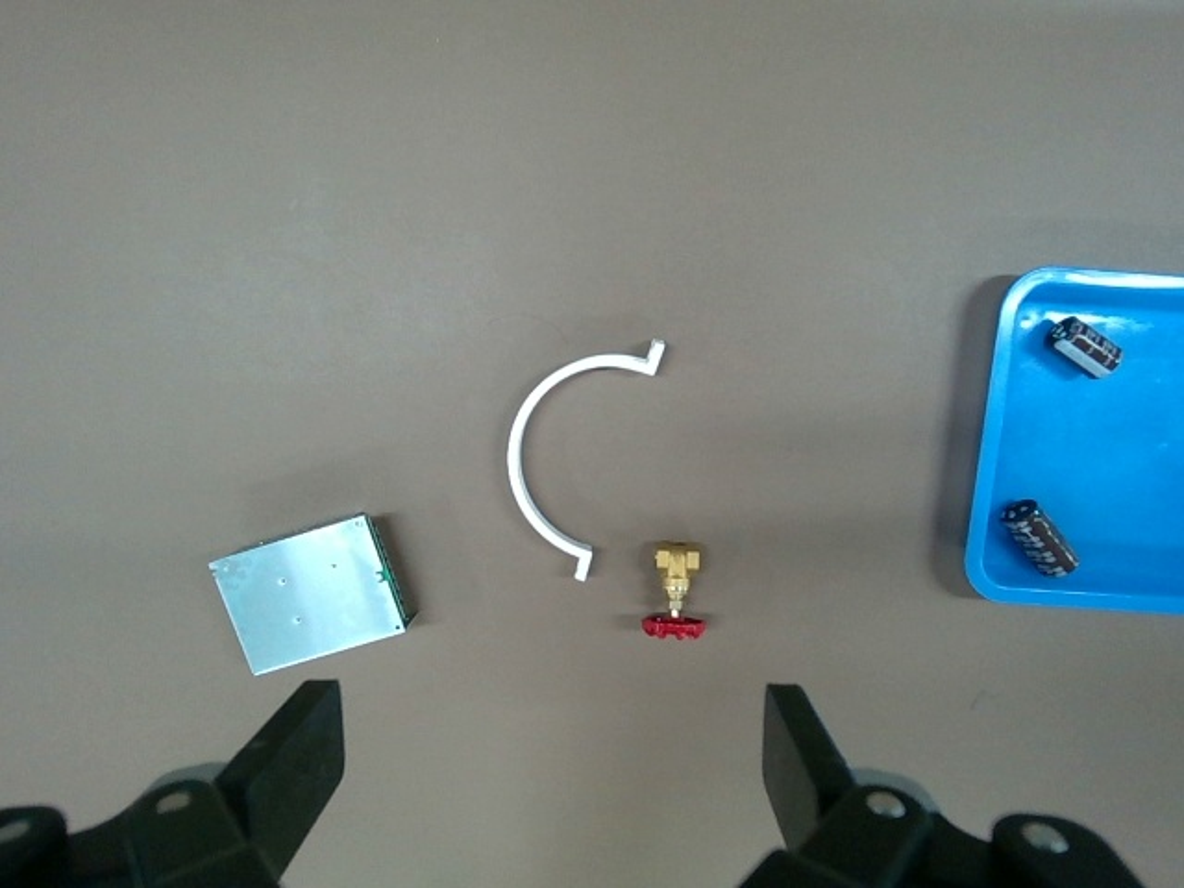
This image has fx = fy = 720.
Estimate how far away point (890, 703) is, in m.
0.61
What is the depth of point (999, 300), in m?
0.57
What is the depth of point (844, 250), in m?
0.56
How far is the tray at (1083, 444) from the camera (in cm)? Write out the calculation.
Actual span ≈ 26.0 cm
Edge pixels: (1073, 604), (1095, 270)
Apparent span = √((1095 - 1073)² + (604 - 270)²) = 335 px
Depth = focal length · actual span / apparent span = 720 · 26.0 / 335 = 55.9 cm
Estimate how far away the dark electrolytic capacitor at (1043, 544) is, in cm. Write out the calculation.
Actual span ≈ 6.8 cm
Edge pixels: (1014, 504), (1065, 574)
Apparent span = √((1065 - 1014)² + (574 - 504)²) = 87 px
Depth = focal length · actual span / apparent span = 720 · 6.8 / 87 = 56.3 cm
